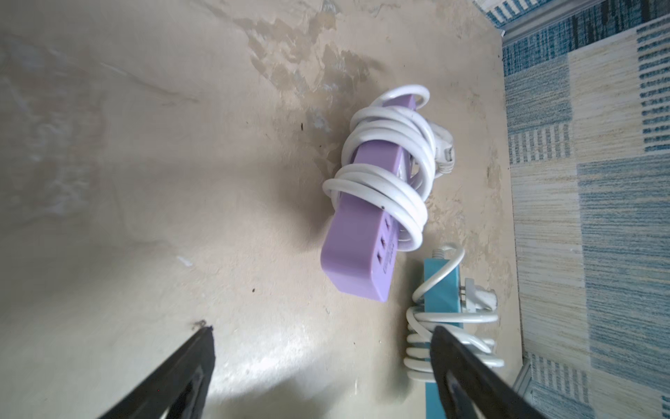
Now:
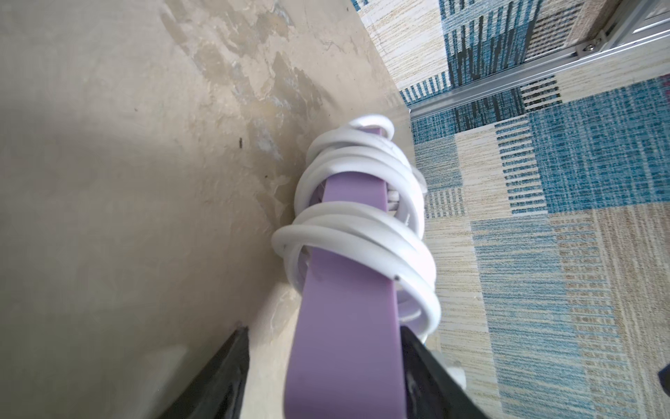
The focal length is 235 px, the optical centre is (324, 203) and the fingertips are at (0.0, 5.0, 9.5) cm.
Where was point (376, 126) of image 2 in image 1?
[406, 95]
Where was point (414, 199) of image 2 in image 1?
[424, 159]
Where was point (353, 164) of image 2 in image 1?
[376, 134]
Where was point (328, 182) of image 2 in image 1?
[360, 148]
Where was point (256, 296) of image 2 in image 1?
[317, 221]
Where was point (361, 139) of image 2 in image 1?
[384, 114]
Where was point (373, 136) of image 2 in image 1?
[394, 109]
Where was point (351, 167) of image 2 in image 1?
[374, 136]
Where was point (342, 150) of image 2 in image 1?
[369, 124]
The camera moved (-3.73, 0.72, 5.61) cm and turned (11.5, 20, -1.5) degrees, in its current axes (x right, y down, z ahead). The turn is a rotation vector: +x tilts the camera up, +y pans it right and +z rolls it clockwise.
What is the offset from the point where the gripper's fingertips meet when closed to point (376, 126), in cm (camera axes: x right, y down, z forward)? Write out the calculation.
In image 1: (406, 95)
Lens distortion: small
With the camera's turn undone = (406, 95) rotated by (-11.5, -20, 1.5) degrees = (320, 153)
Parallax in x = 320 - 376 = -56 px
Pixels from centre = 320 - 324 = -4 px
Depth = (focal length * move right - pixels from centre * move ahead) / parallax = (235 * (-3.73) - (-4) * 5.61) / (-56) = (-876.55 - (-22.44)) / (-56) = -854.11 / (-56) = 15.3 cm
Right of the camera: about 3.4 cm
Down from the camera: about -4.7 cm
Offset = (right, down, depth) - fingertips = (3.4, -4.7, 15.3) - (0.0, 5.0, 9.5) = (3.4, -9.7, 5.8) cm
Between the fingers? no
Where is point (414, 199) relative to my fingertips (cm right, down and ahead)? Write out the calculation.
In image 1: (424, 159)
Lens distortion: small
With the camera's turn undone = (424, 159) rotated by (-11.5, -20, 1.5) degrees = (336, 210)
Parallax in x = 336 - 414 = -78 px
Pixels from centre = 336 - 324 = 12 px
Depth = (focal length * move right - pixels from centre * move ahead) / parallax = (235 * (-3.73) - 12 * 5.61) / (-78) = (-876.55 - 67.32) / (-78) = -943.87 / (-78) = 12.1 cm
Right of the camera = (x - centre x) * depth / focal length = (414 - 324) * 12.1 / 235 = 4.6 cm
Down from the camera = (y - centre y) * depth / focal length = (199 - 203) * 12.1 / 235 = -0.2 cm
Offset = (right, down, depth) - fingertips = (4.6, -0.2, 12.1) - (0.0, 5.0, 9.5) = (4.6, -5.2, 2.6) cm
Between the fingers? no
